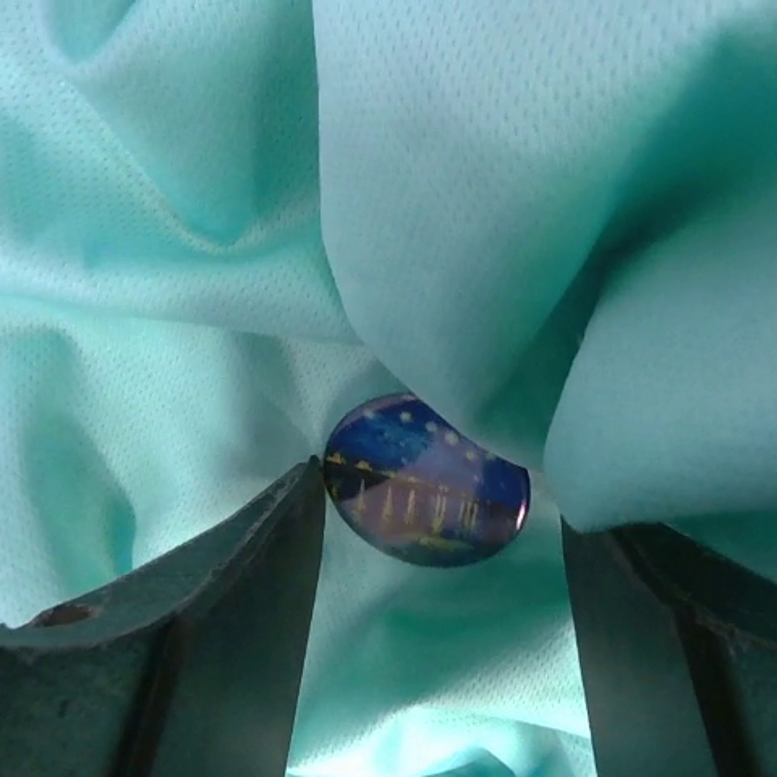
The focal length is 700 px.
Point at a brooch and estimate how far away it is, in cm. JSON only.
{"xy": [426, 483], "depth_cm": 13.9}
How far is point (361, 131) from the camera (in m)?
0.086
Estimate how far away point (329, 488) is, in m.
0.142
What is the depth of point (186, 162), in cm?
10.6
